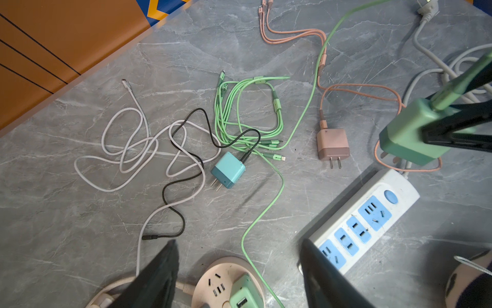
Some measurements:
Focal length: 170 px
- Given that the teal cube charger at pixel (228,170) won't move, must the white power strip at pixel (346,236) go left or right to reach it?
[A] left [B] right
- [A]
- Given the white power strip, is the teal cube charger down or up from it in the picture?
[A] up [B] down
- [A]
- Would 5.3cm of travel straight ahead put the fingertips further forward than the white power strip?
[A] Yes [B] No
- [B]
